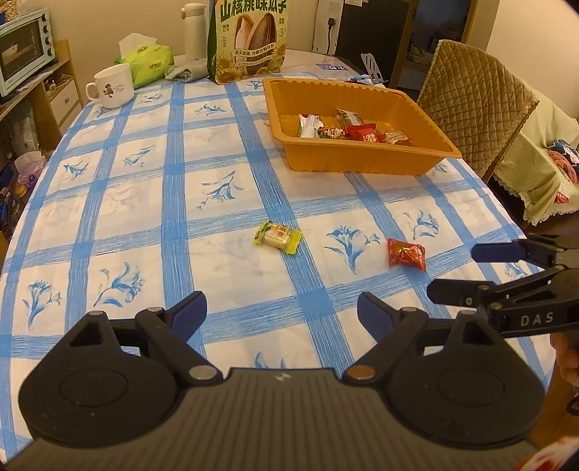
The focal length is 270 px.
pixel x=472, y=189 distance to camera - 15 inches
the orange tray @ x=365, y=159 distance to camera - 13 inches
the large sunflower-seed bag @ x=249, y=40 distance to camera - 19 inches
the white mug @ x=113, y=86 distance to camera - 17 inches
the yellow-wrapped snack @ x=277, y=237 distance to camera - 11 inches
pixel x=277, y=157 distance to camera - 15 inches
